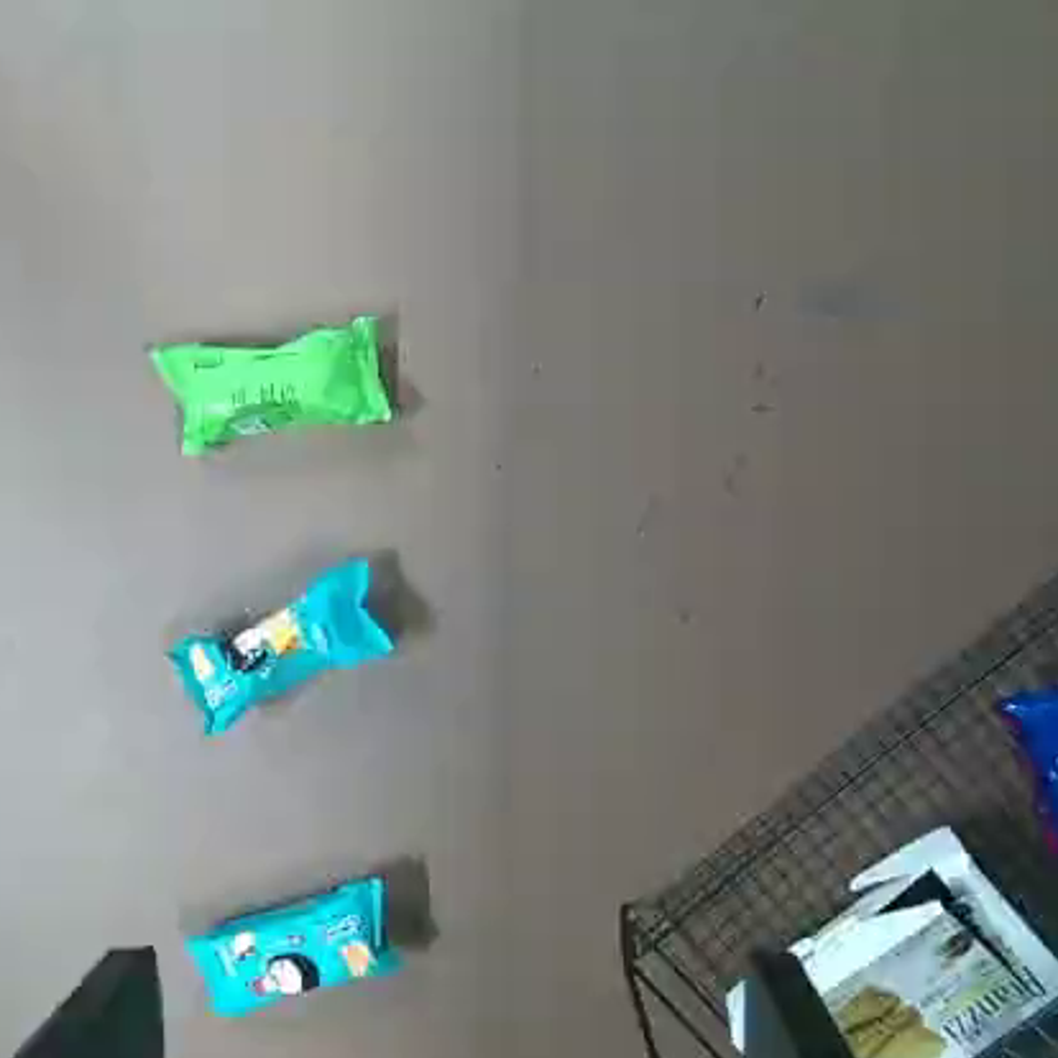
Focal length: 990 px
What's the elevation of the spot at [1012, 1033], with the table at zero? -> About 59 mm.
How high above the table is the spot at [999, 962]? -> About 56 mm.
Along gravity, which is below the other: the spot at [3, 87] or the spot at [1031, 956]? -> The spot at [3, 87].
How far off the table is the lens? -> About 546 mm.
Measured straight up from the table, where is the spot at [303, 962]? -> About 34 mm.
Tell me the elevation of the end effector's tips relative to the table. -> About 401 mm.
